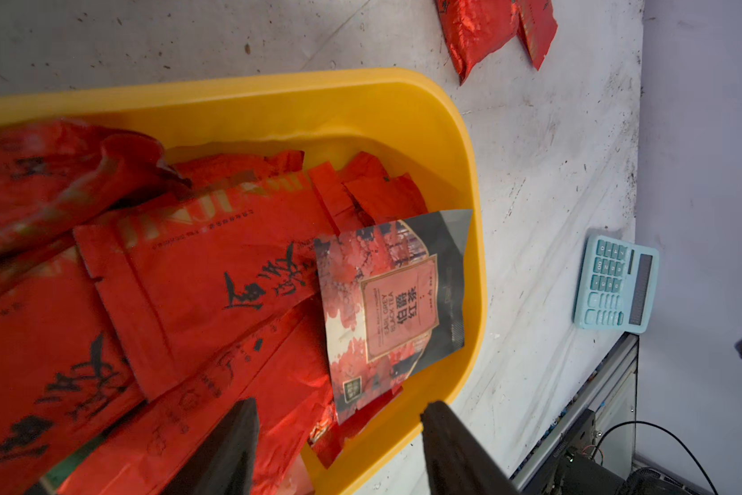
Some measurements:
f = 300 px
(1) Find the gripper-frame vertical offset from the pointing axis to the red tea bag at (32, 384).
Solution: Up 2.3 cm.
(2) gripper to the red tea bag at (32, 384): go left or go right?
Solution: Left.
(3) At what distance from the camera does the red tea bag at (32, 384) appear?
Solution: 7.8 cm.
